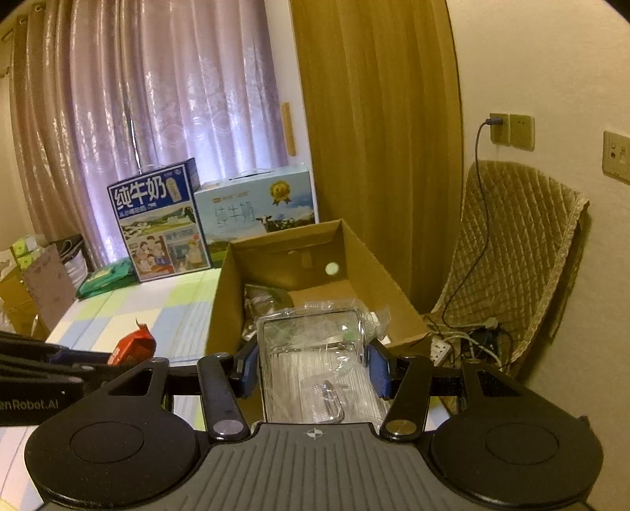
1. Camera-to-quilted chair @ (512, 251) range? Reply in plain English.
The estimated depth of the quilted chair @ (512, 251) from the camera is 62 cm.
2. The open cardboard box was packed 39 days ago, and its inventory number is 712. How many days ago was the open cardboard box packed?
The open cardboard box was packed 39 days ago.
3. For this image, is the spot at pixel (228, 29) less than 200 cm away from the camera? (Y/N)
Y
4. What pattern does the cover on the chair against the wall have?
The chair cover has a quilted, diamond-like pattern.
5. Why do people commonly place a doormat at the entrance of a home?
People place a doormat at the entrance so that dirt and moisture can be wiped from shoes before entering.
6. How far is the spot at pixel (448, 92) to the spot at pixel (162, 272)? Reply in plain English.
The estimated distance from the spot at pixel (162, 272) to the spot at pixel (448, 92) is 99 cm.
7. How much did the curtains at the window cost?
The price of the curtains cannot be determined from the photo.
8. What distance separates the spot at pixel (188, 140) from the camera? Reply in plain English.
Looking through the camera, the spot at pixel (188, 140) is about 140 cm away.
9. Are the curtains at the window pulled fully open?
No, the curtains are drawn across the window.
